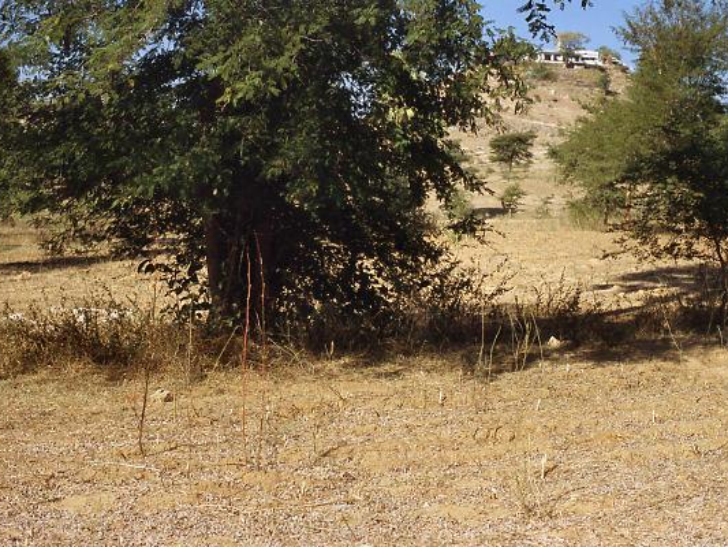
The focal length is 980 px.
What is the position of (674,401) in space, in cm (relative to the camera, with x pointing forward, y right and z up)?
(685, 217, -89)

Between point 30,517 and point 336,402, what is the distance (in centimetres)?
261

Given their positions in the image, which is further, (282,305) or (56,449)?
(282,305)

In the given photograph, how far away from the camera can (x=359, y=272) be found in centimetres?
897

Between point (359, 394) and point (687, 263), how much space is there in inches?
443

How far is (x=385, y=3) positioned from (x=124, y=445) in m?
3.58

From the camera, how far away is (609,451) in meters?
5.57

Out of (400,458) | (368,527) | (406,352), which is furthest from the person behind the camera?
(406,352)

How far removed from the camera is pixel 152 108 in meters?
7.09

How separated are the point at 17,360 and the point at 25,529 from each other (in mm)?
3667

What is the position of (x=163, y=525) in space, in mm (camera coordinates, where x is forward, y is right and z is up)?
(4441, -909, -1141)

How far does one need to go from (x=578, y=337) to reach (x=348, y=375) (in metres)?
2.71

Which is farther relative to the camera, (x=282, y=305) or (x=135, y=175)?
(x=282, y=305)

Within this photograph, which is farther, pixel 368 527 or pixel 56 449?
pixel 56 449

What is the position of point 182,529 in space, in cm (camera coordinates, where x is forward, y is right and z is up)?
(440, -82, -115)

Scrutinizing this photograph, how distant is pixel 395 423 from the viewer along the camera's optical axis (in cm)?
625

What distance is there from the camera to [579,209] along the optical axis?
2557 cm

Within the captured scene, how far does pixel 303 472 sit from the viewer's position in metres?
5.24

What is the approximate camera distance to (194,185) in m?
6.93

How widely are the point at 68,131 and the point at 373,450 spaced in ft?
11.6

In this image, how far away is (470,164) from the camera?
5489 centimetres

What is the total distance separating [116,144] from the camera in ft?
23.2

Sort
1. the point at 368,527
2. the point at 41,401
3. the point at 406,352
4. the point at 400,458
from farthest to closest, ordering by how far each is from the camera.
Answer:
the point at 406,352, the point at 41,401, the point at 400,458, the point at 368,527
